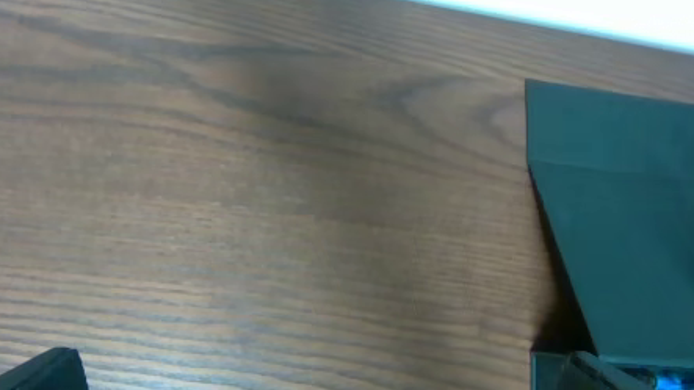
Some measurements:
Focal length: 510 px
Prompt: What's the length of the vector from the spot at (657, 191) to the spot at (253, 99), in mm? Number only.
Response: 372

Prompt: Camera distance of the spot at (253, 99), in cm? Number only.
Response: 41.9

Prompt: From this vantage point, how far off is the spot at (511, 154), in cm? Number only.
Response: 46.2

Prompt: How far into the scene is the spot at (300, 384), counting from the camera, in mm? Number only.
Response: 382

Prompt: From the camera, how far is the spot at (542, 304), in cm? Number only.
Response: 43.9

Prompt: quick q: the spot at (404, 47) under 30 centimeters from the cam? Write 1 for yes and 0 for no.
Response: 0

